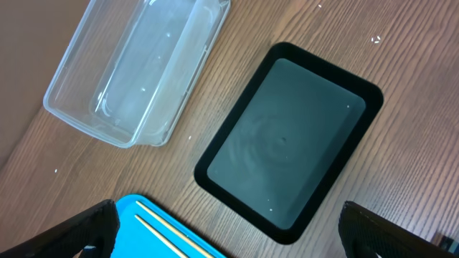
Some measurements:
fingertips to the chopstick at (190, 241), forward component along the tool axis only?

8.0 inches

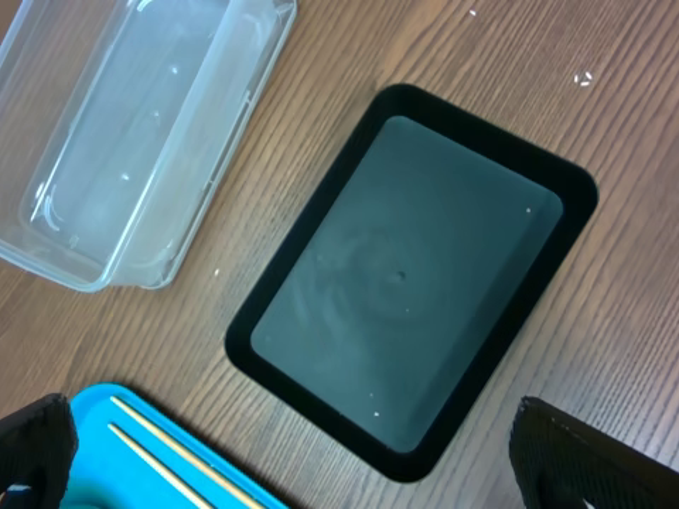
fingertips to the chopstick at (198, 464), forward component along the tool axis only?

8.3 inches

